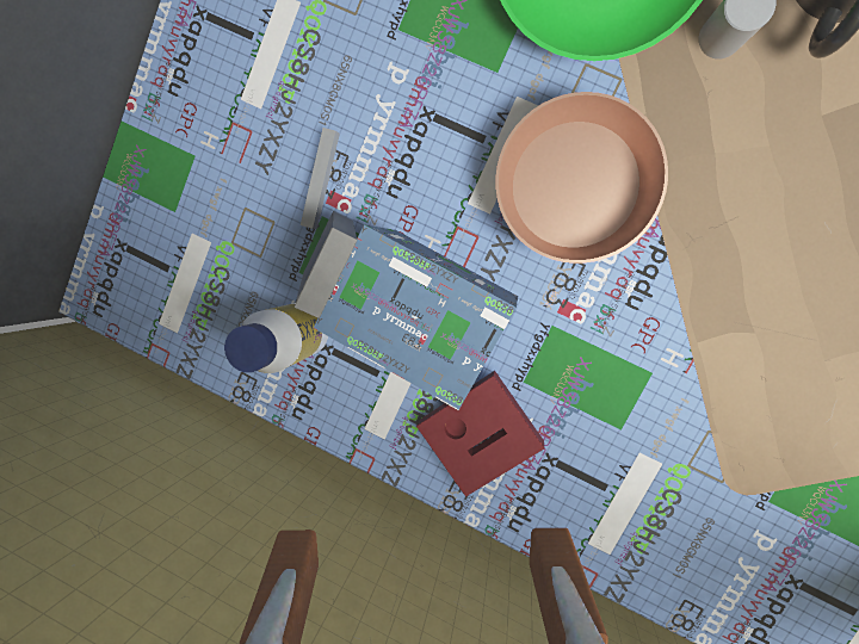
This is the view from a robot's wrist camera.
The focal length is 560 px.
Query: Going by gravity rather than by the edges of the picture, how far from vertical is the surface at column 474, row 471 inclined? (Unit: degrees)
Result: 90°
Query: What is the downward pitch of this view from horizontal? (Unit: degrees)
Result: 78°
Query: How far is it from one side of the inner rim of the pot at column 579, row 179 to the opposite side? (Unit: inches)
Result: 4.0 inches
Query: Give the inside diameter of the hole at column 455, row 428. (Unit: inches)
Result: 0.6 inches
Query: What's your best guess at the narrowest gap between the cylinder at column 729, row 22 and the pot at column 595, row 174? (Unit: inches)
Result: 2.5 inches
